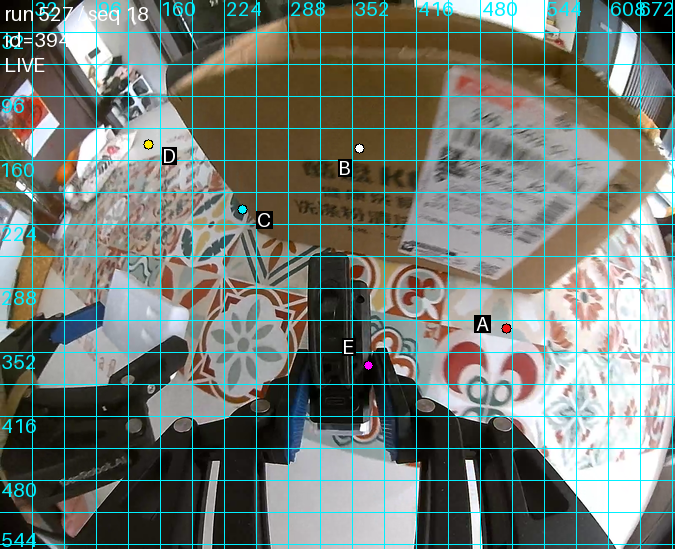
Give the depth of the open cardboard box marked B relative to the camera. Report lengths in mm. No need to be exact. About 96 mm from the camera.
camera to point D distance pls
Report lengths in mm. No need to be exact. The camera is 385 mm from point D.
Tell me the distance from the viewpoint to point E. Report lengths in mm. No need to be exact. Somewhere near 103 mm.
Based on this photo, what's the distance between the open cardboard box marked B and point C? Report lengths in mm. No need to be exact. It's about 177 mm.
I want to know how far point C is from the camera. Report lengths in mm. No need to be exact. Its depth is about 237 mm.
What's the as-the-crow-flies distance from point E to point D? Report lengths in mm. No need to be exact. Just about 627 mm.
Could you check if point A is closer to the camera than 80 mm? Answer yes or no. no
